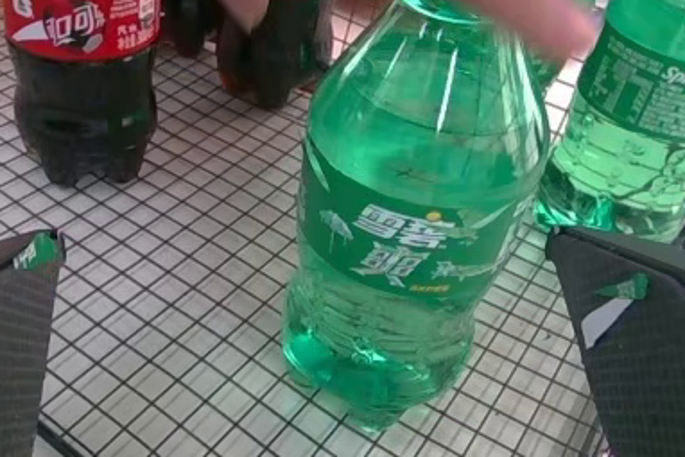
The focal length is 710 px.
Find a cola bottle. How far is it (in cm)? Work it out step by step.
Location: (81, 2)
Endpoints: (8, 40), (155, 40)
Size in pixels = 155 - 8 = 147 px
Physical size ≈ 5.7 cm
Depth = focal length · physical size / size in pixels = 710 · 5.7 / 147 = 27.5 cm
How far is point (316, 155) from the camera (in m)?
0.189
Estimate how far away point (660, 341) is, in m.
0.076
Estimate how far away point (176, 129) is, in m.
0.367
